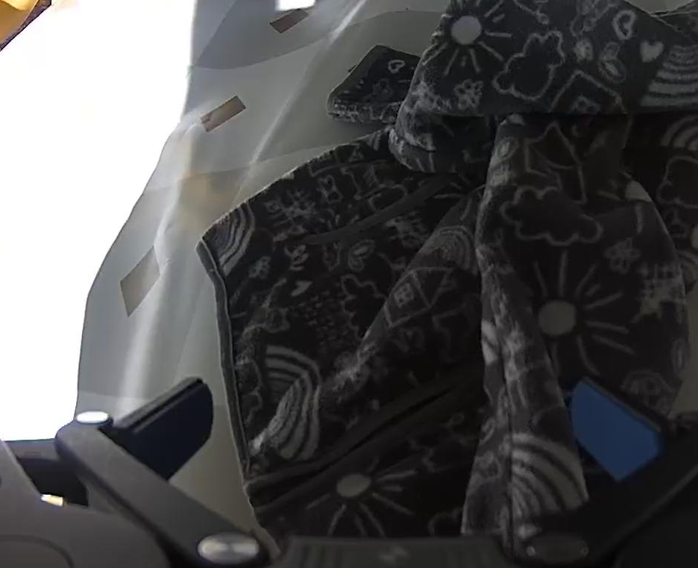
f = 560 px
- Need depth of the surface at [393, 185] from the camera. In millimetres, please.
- Around 296 millimetres
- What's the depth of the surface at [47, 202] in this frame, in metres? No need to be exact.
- Around 0.48 metres
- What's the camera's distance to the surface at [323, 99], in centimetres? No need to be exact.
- Around 41 centimetres
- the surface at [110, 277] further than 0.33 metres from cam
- Yes
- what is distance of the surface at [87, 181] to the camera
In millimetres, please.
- Around 490 millimetres
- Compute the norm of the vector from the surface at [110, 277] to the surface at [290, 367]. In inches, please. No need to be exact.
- Around 9 inches
